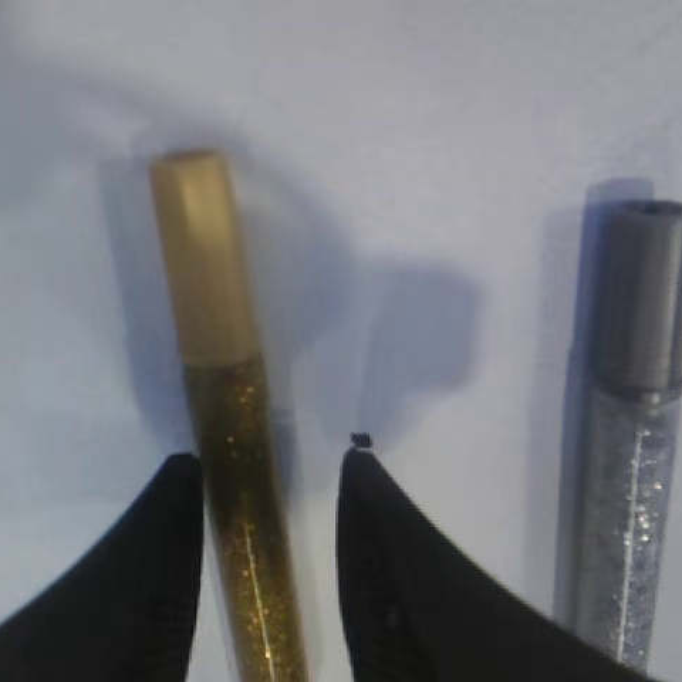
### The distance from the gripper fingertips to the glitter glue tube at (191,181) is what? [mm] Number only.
56

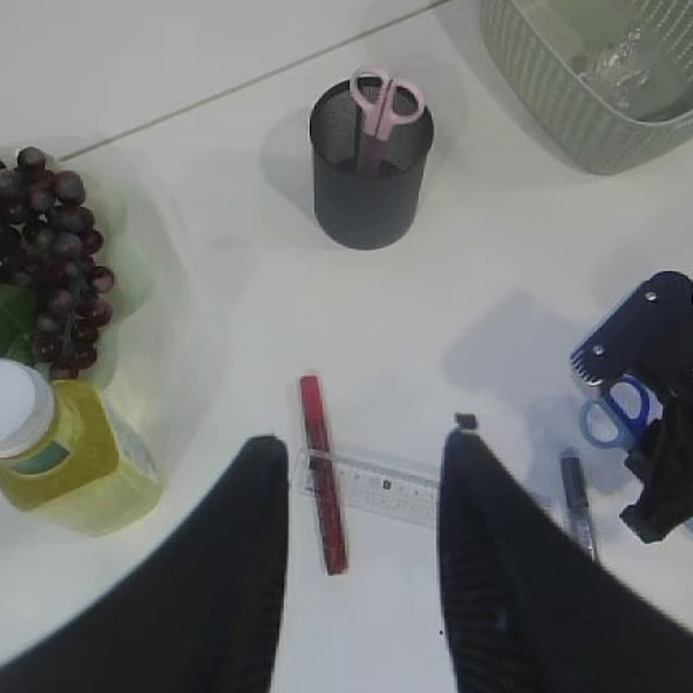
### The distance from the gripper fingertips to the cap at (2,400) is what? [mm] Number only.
267

